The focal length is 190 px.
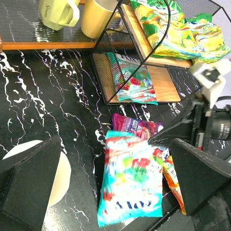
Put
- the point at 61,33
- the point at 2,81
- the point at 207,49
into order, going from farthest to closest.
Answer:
the point at 61,33, the point at 207,49, the point at 2,81

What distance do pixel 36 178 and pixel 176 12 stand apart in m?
0.449

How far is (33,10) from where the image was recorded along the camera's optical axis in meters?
0.485

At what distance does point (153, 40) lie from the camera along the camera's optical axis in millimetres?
359

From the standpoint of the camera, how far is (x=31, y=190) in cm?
9.7

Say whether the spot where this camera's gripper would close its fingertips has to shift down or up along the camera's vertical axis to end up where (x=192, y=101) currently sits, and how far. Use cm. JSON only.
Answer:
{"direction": "up", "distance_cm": 4.6}

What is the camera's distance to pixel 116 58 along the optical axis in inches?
16.50

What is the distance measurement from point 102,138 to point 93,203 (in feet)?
0.444

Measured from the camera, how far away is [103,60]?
1.677ft

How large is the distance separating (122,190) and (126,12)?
35.9 cm

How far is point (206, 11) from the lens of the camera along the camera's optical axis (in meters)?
0.493

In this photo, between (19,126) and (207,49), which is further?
(207,49)

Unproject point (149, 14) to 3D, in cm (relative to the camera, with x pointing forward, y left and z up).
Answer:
(37.2, -6.8, 20.2)

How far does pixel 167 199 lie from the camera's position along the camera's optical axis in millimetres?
440

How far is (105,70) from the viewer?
498mm

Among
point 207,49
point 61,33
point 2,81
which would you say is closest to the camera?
point 2,81

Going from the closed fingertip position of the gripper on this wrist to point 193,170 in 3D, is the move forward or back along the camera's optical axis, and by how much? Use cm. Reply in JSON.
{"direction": "back", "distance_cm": 4.2}

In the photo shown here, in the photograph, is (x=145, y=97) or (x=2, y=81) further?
(x=145, y=97)

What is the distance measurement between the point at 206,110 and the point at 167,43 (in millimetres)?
146

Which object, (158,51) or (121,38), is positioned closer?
(158,51)

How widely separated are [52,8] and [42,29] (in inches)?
3.10

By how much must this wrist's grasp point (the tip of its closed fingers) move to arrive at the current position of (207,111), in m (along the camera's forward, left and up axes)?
(0.146, -0.146, 0.027)

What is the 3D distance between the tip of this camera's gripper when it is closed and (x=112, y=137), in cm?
21.3

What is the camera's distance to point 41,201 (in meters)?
0.110

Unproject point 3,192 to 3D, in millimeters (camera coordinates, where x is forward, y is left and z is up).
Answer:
(74, 44, -30)

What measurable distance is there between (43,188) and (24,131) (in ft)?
0.871

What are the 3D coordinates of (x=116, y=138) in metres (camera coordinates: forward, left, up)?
(0.361, -0.002, -0.045)
